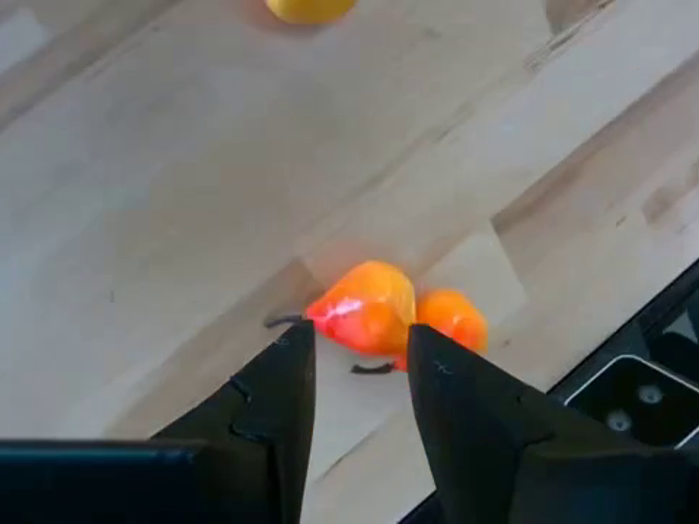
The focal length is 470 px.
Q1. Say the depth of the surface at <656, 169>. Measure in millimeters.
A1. 218 millimeters

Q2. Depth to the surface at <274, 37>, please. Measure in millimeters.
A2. 143 millimeters

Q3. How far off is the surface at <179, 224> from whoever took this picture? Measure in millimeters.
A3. 146 millimeters

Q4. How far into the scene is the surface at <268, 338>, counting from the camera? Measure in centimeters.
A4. 17 centimeters

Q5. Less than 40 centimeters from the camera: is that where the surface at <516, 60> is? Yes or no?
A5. yes

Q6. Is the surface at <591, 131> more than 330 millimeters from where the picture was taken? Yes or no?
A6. no

